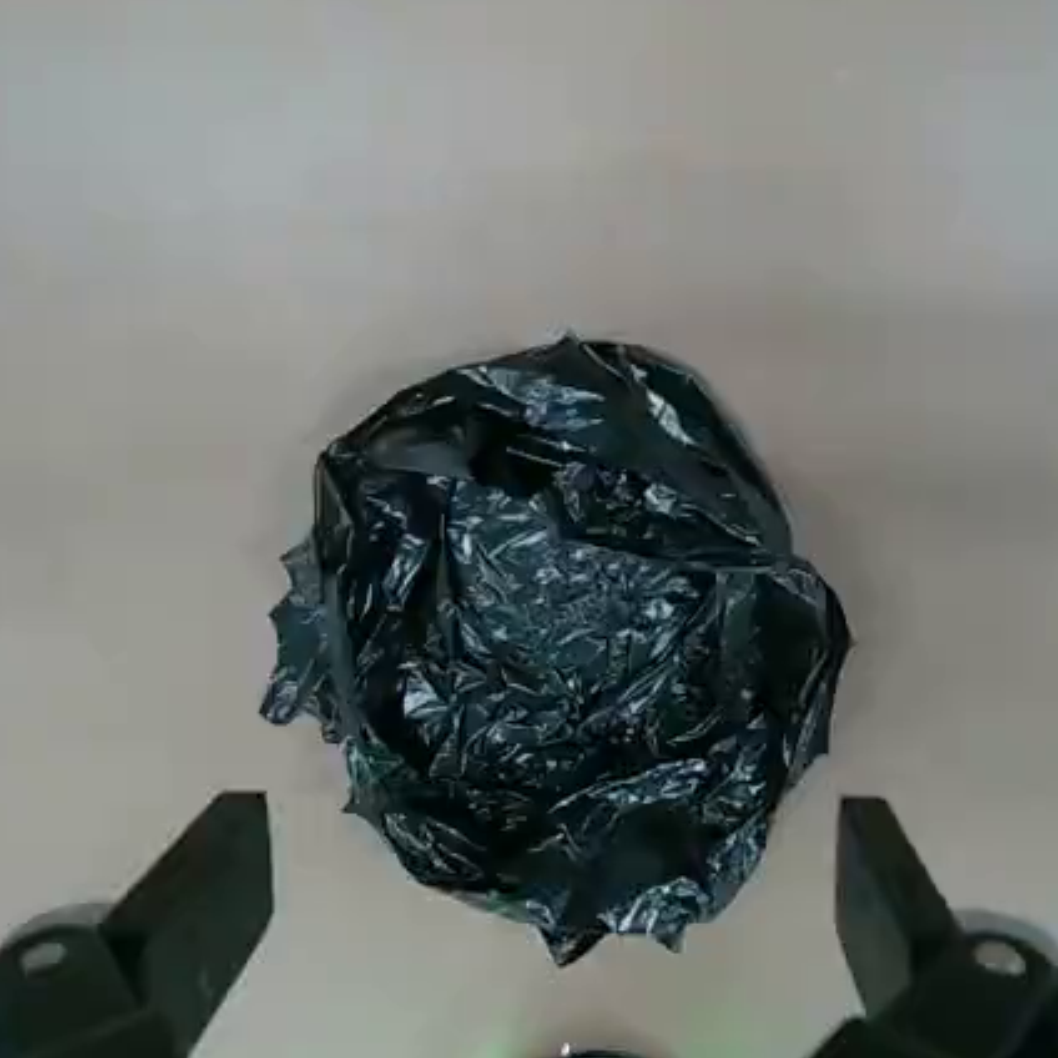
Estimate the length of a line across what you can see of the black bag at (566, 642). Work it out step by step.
Actual size ≈ 35.9 cm
Opposite edges: (366, 419), (757, 856)
Size in the image = √((757 - 366)² + (856 - 419)²) = 586 px
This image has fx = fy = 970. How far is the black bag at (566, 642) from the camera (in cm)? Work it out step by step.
Distance = focal length × actual size / size in the image = 970 × 35.9 / 586 = 59.4 cm
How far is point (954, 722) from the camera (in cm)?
65.0
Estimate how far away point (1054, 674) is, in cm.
64.3
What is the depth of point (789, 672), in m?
0.570
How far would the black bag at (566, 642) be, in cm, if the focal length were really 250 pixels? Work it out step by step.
Distance = focal length × actual size / size in the image = 250 × 35.9 / 586 = 15.3 cm
